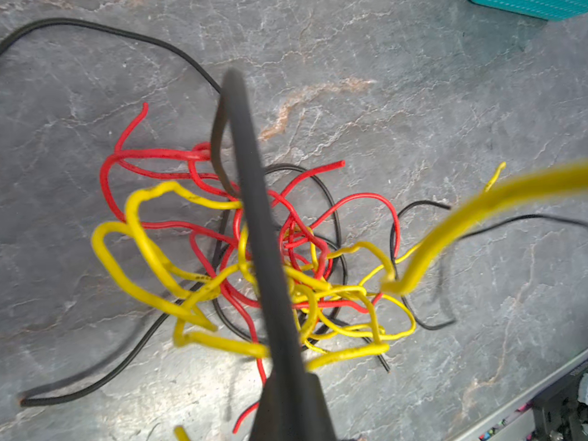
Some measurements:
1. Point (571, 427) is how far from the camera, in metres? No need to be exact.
Looking through the camera, point (571, 427) is about 0.34 m away.
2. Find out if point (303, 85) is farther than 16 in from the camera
no
